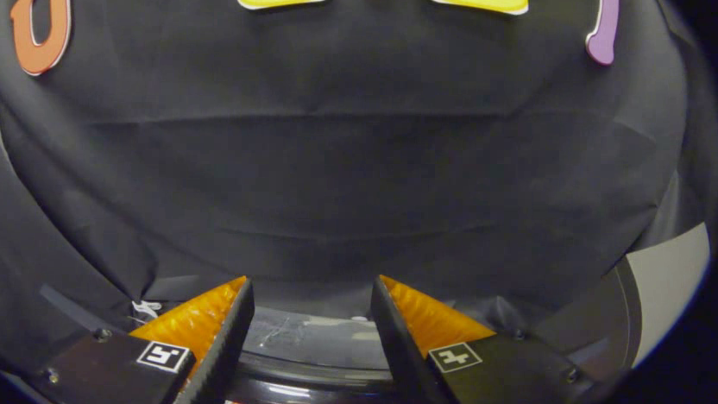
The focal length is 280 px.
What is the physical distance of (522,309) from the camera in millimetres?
786

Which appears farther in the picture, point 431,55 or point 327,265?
point 327,265

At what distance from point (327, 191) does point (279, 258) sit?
0.290 m

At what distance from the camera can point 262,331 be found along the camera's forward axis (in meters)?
0.284

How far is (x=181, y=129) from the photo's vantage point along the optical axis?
374 mm

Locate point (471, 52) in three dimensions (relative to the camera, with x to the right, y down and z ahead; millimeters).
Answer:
(158, -216, 292)

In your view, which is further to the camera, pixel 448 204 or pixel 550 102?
pixel 448 204

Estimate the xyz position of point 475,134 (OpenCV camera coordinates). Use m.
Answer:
(0.183, -0.113, 0.392)

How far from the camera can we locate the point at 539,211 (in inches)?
21.13

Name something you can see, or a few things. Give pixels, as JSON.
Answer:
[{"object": "washing machine", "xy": [311, 387]}]

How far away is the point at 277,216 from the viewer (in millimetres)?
535

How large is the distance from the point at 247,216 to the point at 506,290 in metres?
0.848

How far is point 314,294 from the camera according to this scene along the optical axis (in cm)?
80.4

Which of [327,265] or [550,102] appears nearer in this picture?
[550,102]

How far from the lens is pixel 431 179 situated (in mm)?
460

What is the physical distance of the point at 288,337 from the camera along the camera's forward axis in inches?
11.06

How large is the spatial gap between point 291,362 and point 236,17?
1.563 ft

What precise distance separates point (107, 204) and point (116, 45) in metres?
0.523
